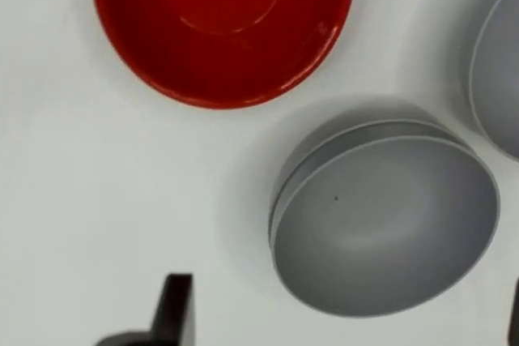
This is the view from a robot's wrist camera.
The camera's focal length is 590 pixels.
the grey bowl at 388,206–the red bowl at 222,6 distance (mm):
215
the grey bowl at 388,206 width, estimated (mm):
169
nearer of the red bowl at 222,6 and the grey bowl at 388,206:
red bowl
